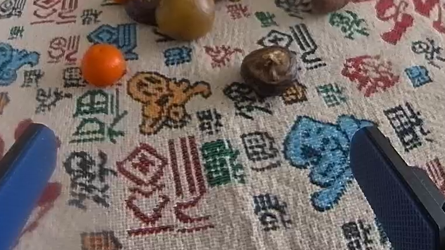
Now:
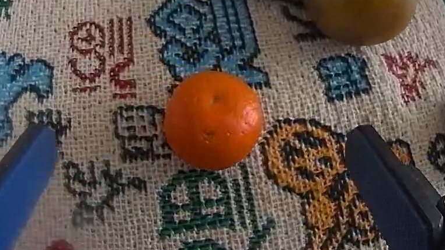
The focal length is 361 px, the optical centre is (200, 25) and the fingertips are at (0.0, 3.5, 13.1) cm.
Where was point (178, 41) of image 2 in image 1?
[99, 43]
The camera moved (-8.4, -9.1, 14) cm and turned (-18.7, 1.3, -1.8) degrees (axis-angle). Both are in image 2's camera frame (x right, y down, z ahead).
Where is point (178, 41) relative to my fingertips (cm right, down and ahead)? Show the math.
Same point in image 1: (99, 43)
Lens distortion: small
Without the rotation = (99, 43) rotated by (18.7, -1.3, 1.8) degrees = (87, -81)
Parallax in y = -81 - 41 = -122 px
Pixels from centre = -81 - 25 = -106 px
Depth = (focal length * move down - pixels from centre * move ahead) / parallax = (361 * (-9.1) - (-106) * 14) / (-122) = (-3285.1 - (-1484)) / (-122) = -1801.1 / (-122) = 14.8 cm
Right of the camera = (x - centre x) * depth / focal length = (178 - 200) * 14.8 / 361 = -0.9 cm
Down from the camera = (y - centre y) * depth / focal length = (41 - 25) * 14.8 / 361 = 0.7 cm
Offset = (right, down, depth) - fingertips = (-0.9, 0.7, 14.8) - (0.0, 3.5, 13.1) = (-0.9, -2.8, 1.7) cm
Is that point where the fingertips would close? no
